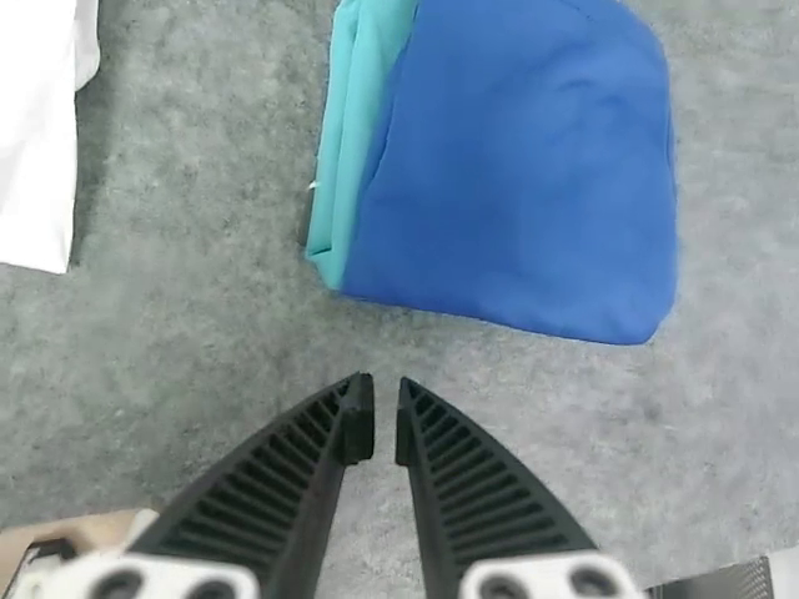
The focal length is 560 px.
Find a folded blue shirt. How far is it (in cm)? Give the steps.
Position in the image: (524, 175)
Edge pixels: (316, 172), (674, 172)
Apparent size = 674 - 316 = 358 px
Physical size ≈ 16.6 cm
Depth = focal length · physical size / apparent size = 560 · 16.6 / 358 = 26.0 cm
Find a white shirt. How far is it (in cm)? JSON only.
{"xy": [39, 124], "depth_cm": 23.7}
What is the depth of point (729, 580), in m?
0.868
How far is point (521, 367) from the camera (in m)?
0.307
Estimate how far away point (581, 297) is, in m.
0.252
